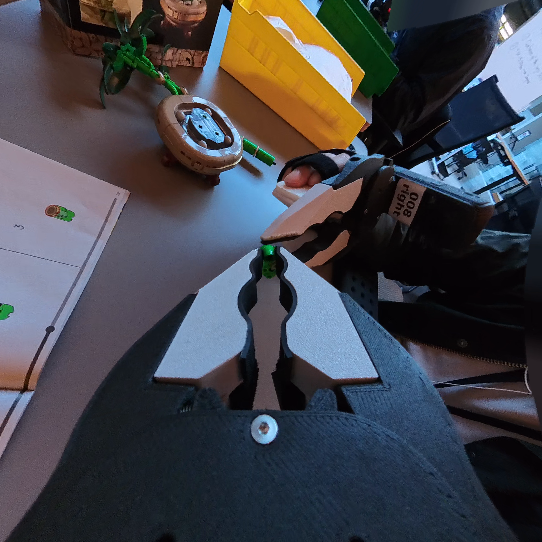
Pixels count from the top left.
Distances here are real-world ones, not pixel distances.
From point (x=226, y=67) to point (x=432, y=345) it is 0.595 m.
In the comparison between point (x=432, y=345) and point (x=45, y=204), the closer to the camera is point (x=45, y=204).
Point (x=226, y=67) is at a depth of 0.407 m.
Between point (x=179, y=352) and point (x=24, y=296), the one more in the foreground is point (x=179, y=352).
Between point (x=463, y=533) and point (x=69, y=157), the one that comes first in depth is point (x=463, y=533).
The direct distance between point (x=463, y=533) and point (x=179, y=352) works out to 0.072 m.
